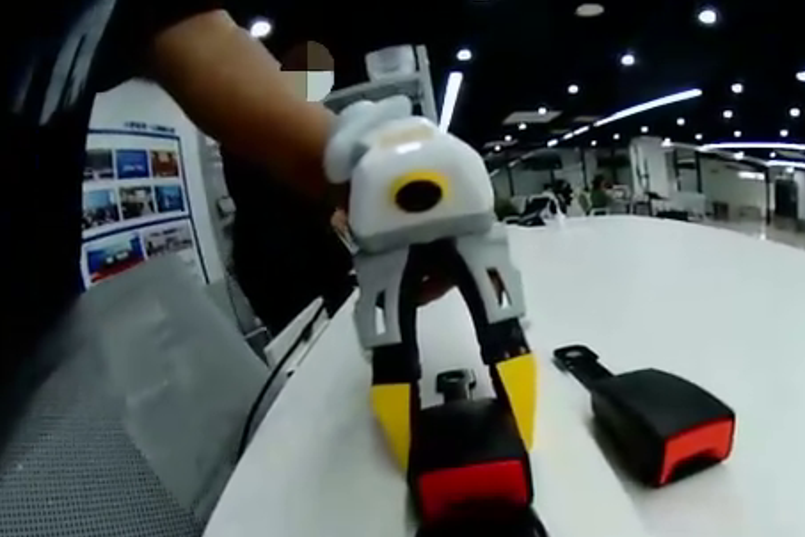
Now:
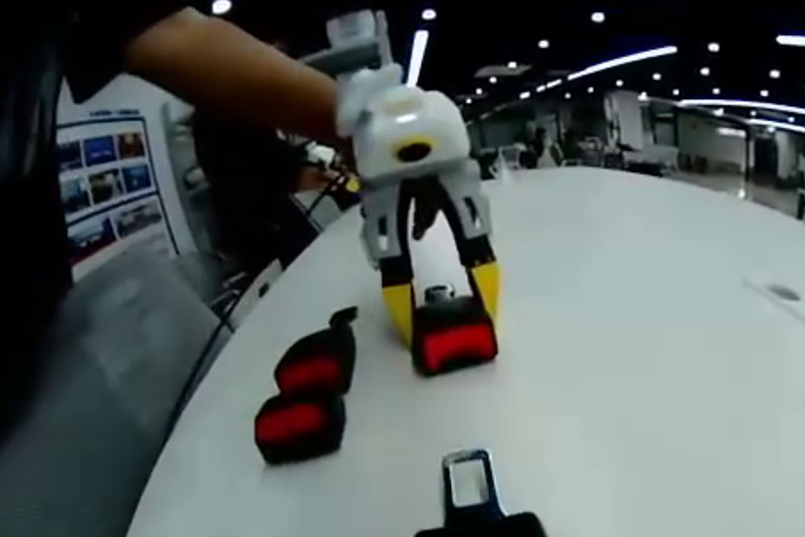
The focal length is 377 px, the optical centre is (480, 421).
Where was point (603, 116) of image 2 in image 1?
[628, 163]
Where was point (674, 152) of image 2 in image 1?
[700, 198]
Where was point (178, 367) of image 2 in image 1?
[211, 423]
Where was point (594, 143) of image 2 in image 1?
[622, 191]
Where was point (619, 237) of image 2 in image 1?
[731, 295]
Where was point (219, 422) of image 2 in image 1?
[286, 528]
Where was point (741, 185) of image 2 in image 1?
[762, 229]
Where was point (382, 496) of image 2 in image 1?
out of view
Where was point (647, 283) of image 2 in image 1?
[798, 355]
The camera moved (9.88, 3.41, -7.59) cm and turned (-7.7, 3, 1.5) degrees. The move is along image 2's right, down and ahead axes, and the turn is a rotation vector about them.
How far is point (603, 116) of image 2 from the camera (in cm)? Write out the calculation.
In image 1: (628, 163)
Lens distortion: too large to triangulate
Depth by eye ≈ 428.8 cm
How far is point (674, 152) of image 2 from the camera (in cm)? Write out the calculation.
In image 1: (700, 198)
Lens distortion: too large to triangulate
Depth by eye ≈ 397.7 cm
